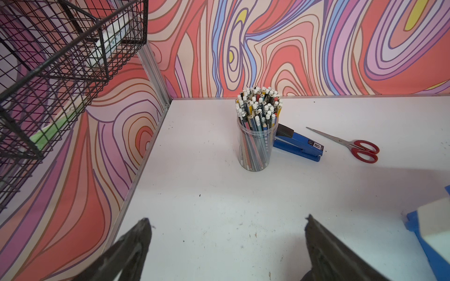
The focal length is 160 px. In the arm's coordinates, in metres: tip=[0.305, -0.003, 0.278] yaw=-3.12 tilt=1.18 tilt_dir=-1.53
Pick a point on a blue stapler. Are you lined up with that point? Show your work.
Blue stapler: pixel (299, 146)
Where the gripper would land if lowered vertically: (233, 265)
Offset right in the picture ≈ 0.178 m
Offset up in the picture ≈ 0.226 m
Picture right, in the arm's axes = (cos(yaw), sin(yaw)) = (cos(-3.12), sin(-3.12)) = (-1.000, -0.022)
Picture up, in the arm's axes = (-sin(yaw), cos(yaw)) = (0.022, -1.000)
Move = offset right × picture right + offset up × picture up = 0.178 × (-1.000, -0.022) + 0.226 × (0.022, -1.000) = (-0.173, -0.230) m
New position = tip + move = (0.305, -0.003) + (-0.173, -0.230) = (0.132, -0.233) m
Distance to move = √((-0.173)² + (-0.230)²) = 0.288 m
Lined up (within 0.02 m)? 0.288 ≥ 0.02, so no
